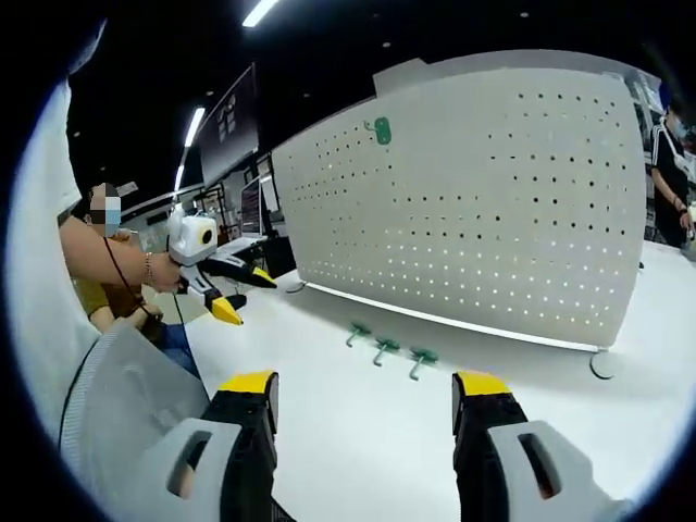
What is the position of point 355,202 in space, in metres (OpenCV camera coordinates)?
(-0.011, -0.115, 0.396)

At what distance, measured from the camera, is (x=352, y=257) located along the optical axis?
1.488 ft

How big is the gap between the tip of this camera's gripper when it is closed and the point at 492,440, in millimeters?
88

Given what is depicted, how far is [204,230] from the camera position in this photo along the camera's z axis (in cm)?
28.2

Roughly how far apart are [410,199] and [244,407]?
1.071ft

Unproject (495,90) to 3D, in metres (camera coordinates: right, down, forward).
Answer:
(0.160, -0.212, 0.178)

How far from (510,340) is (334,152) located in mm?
433

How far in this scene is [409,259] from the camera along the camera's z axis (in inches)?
14.46

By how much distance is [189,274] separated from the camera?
27.0 cm

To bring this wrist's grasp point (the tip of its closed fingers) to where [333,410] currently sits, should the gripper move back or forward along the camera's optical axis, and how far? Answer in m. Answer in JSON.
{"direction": "forward", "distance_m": 0.112}

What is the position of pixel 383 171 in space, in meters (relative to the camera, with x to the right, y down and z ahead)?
(0.034, -0.149, 0.334)

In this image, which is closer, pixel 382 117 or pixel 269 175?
pixel 382 117

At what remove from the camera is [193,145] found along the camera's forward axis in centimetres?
288.8

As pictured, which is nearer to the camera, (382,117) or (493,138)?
(493,138)

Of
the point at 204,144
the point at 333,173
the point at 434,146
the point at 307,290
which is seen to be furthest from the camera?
the point at 204,144

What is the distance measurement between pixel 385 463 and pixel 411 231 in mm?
311

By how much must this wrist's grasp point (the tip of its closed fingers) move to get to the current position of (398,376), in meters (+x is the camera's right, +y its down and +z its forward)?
(0.038, 0.089, 0.150)

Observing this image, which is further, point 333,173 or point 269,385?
point 333,173

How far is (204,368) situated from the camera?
0.33 metres

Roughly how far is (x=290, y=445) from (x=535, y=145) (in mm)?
440

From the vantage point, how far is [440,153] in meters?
0.27

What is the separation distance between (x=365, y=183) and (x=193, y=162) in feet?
17.25

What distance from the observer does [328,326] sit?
0.42 meters

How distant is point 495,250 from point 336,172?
0.982 ft

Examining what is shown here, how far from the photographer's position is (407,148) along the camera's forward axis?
0.959 feet

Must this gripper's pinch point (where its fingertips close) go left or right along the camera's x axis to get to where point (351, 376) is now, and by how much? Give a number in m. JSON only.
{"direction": "left", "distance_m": 0.025}

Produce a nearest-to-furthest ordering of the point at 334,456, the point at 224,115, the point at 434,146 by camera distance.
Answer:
the point at 334,456 < the point at 434,146 < the point at 224,115
